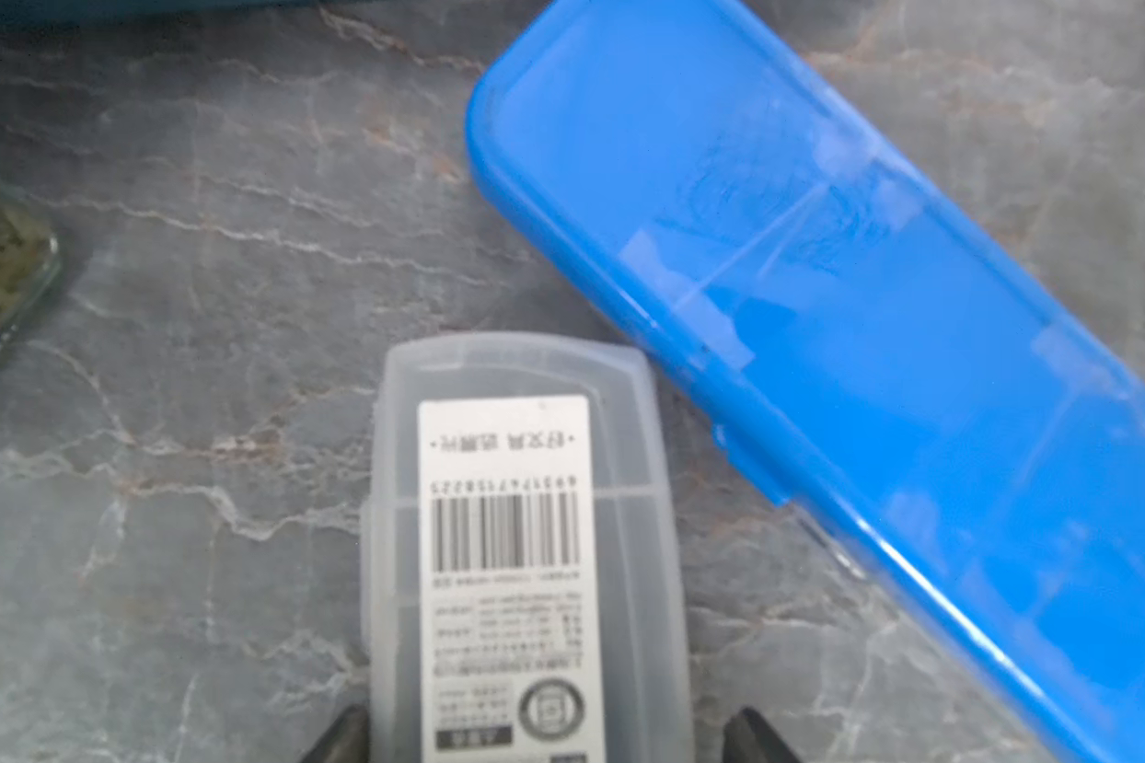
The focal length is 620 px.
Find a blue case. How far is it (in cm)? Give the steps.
Pixel: (909, 393)
Opposite edges: (813, 517), (1035, 282)
Span in the image = √((1035 - 813)² + (517 - 282)²) = 323 px
True span ≈ 5.0 cm
Depth = focal length · true span / span in the image = 620 · 5.0 / 323 = 9.6 cm
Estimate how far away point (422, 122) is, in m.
0.111
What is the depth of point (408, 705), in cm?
8.2
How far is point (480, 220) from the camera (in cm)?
11.0
